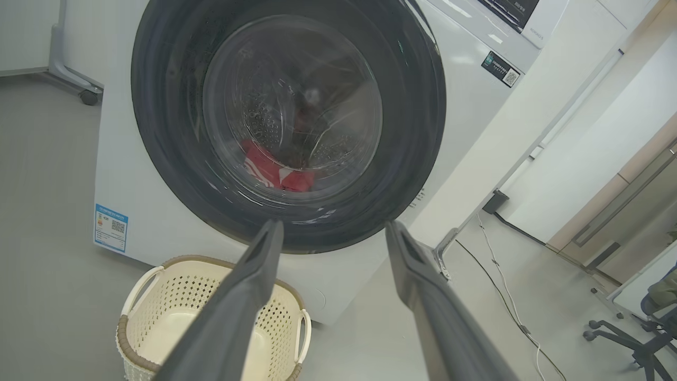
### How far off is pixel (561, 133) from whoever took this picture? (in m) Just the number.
2.6

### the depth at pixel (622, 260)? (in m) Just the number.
3.3

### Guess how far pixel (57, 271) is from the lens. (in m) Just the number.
0.5

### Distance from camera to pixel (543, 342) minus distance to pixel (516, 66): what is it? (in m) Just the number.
0.9

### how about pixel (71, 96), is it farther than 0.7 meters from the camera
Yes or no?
yes

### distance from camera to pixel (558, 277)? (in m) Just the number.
2.4

